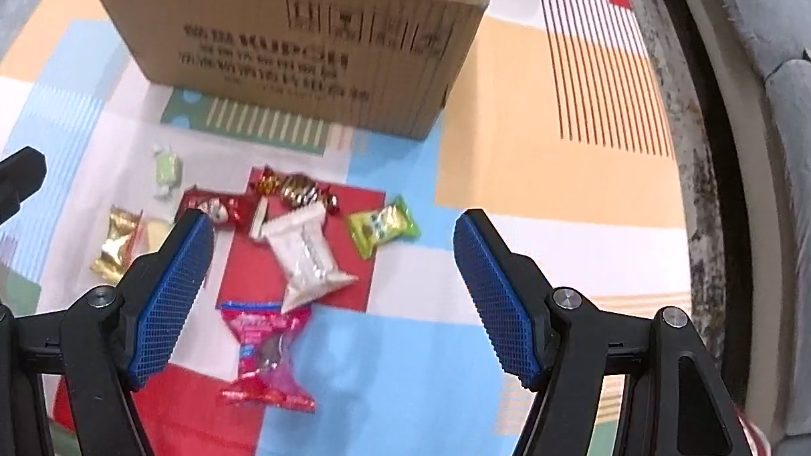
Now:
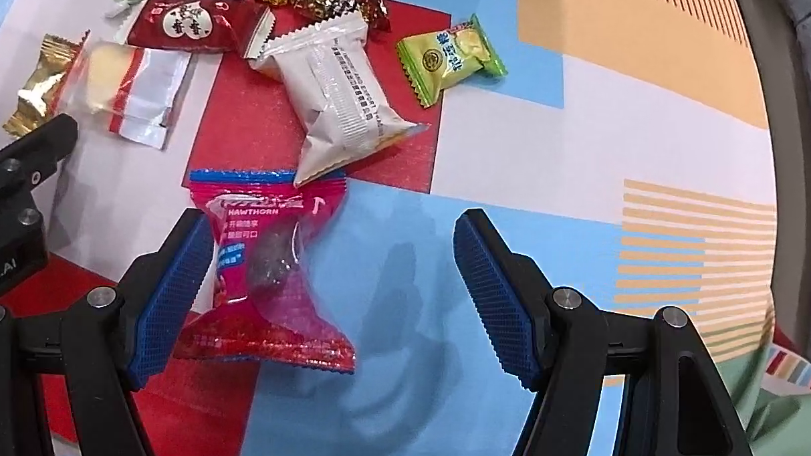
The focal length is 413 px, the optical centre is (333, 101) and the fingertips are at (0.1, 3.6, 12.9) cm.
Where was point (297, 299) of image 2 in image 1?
[285, 374]
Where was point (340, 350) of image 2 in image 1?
[306, 402]
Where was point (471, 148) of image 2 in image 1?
[393, 284]
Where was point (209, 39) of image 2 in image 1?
[226, 223]
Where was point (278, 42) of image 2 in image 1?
[269, 225]
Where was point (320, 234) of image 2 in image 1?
[297, 339]
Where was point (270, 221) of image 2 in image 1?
[267, 333]
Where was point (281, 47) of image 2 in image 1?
[271, 230]
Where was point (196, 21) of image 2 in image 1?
[217, 213]
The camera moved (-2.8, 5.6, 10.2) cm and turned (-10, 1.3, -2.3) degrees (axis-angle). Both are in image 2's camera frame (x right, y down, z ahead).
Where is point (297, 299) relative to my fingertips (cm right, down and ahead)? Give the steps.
Match in image 1: (285, 374)
Lens distortion: too large to triangulate
Depth ≈ 11.8 cm
Right of the camera ≈ -1.1 cm
Down from the camera ≈ 6.2 cm
From the fingertips = (right, down, depth) - fingertips = (-1.1, 6.2, 11.8) - (0.1, 3.6, 12.9) = (-1.2, 2.6, -1.1) cm
If I closed now, would that point be between the fingertips? no
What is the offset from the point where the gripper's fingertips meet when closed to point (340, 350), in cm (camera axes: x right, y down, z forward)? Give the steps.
Match in image 1: (306, 402)
Lens distortion: too large to triangulate
Depth ≈ 11.1 cm
Right of the camera ≈ 0.2 cm
Down from the camera ≈ 7.7 cm
From the fingertips = (right, down, depth) - fingertips = (0.2, 7.7, 11.1) - (0.1, 3.6, 12.9) = (0.1, 4.1, -1.8) cm
If I closed now, would that point be between the fingertips? no
